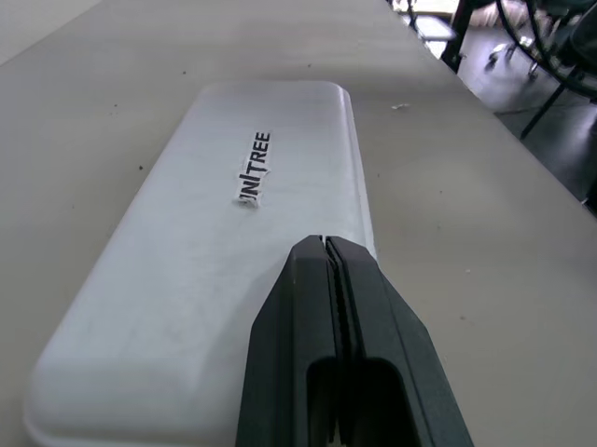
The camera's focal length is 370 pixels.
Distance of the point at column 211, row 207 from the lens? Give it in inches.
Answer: Roughly 4.8 inches
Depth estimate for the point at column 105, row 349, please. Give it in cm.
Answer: Roughly 8.5 centimeters
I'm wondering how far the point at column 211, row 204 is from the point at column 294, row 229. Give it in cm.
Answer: Roughly 3.1 centimeters
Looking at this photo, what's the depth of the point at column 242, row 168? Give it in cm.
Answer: Roughly 13.9 centimeters
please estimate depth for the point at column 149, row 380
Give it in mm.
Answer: Roughly 80 millimeters
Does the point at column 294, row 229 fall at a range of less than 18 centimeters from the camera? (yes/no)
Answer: Yes
